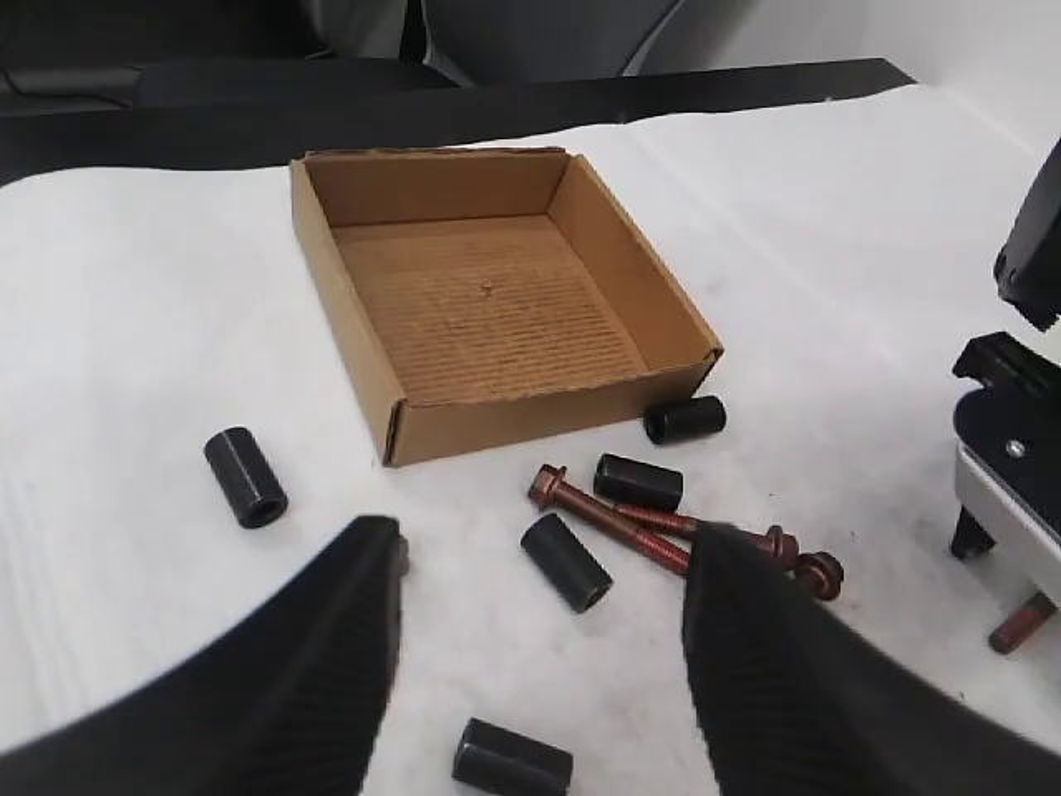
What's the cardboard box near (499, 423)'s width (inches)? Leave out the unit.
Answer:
6.3
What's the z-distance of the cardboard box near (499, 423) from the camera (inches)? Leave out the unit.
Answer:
12.9
